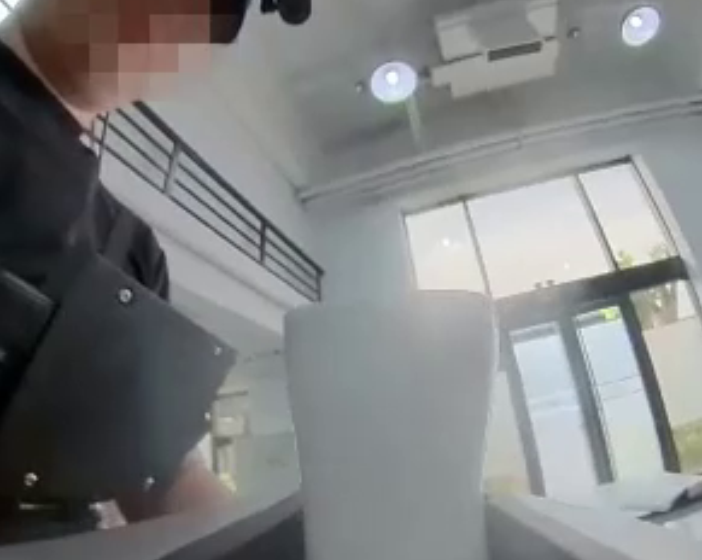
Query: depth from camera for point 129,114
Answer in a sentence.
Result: Point 129,114 sits 128.4 in from the camera.
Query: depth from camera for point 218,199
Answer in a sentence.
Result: Point 218,199 sits 174.1 in from the camera.
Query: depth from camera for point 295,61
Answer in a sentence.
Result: Point 295,61 sits 234.2 in from the camera.
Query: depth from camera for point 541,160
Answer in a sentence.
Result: Point 541,160 sits 246.0 in from the camera.
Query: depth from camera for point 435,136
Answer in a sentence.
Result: Point 435,136 sits 266.2 in from the camera.
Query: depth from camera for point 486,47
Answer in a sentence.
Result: Point 486,47 sits 175.0 in from the camera.
